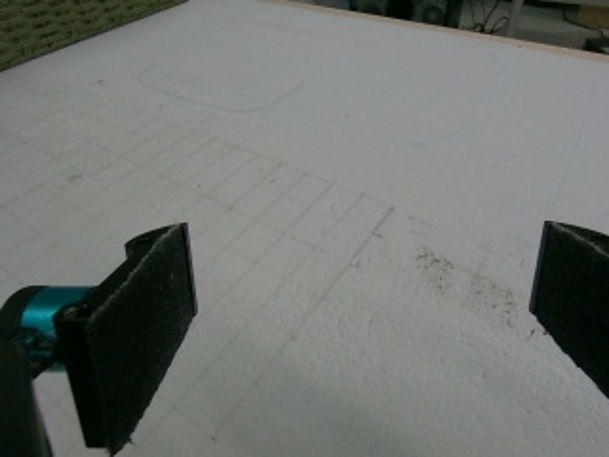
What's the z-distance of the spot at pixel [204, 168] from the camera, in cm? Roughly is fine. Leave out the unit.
26

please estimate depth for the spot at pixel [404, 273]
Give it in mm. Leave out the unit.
194

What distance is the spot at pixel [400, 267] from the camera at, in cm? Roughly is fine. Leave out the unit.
20

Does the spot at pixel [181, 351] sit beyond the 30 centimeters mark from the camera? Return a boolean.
False

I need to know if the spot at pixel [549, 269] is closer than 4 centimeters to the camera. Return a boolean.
False

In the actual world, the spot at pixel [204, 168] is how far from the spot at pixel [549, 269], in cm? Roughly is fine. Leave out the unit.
22

